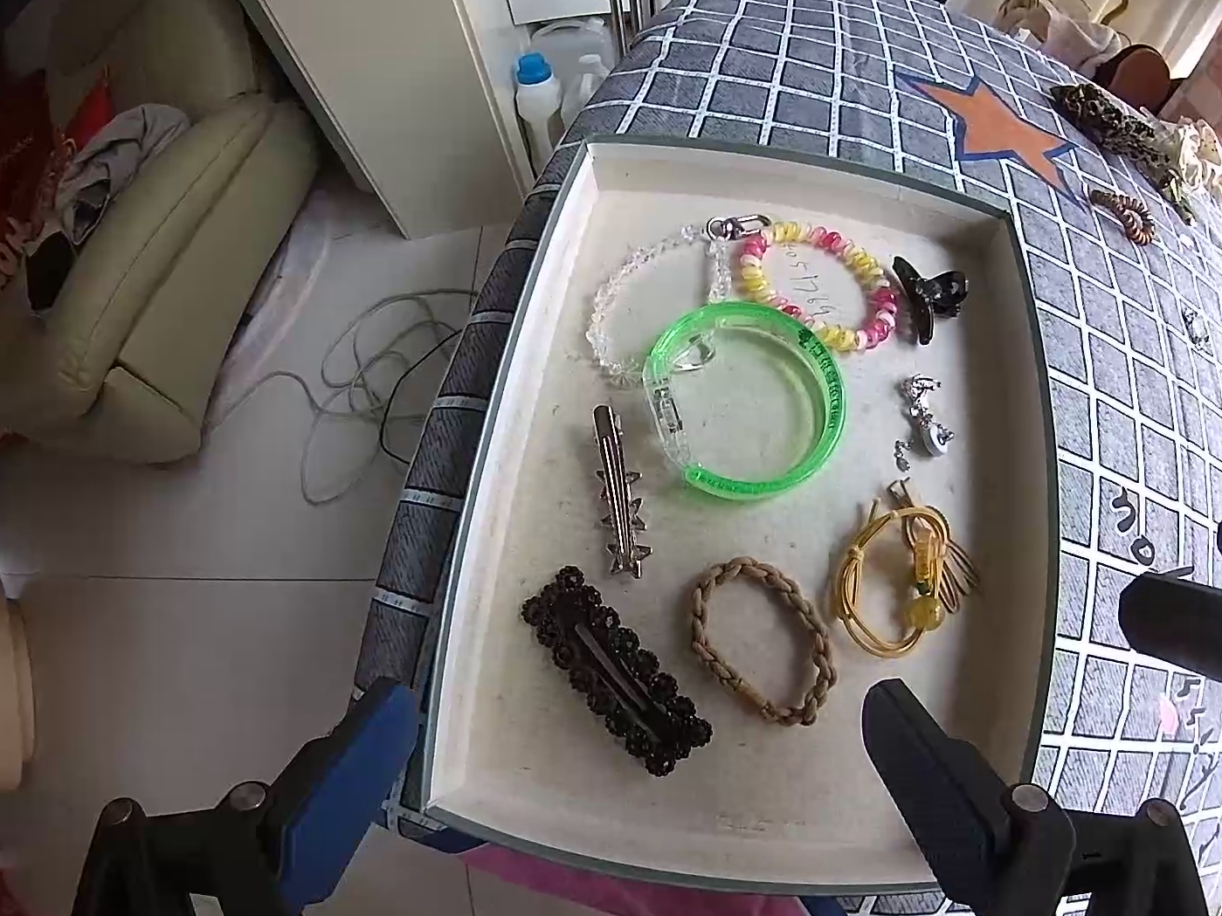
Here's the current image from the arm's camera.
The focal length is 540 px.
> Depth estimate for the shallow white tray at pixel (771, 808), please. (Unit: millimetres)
Roughly 177 mm.
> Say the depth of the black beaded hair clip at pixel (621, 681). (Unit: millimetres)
Close to 184 mm.
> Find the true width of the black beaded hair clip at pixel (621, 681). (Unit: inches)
The black beaded hair clip at pixel (621, 681): about 1.0 in.
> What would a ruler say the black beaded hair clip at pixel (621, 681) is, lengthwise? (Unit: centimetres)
close to 8.0 cm
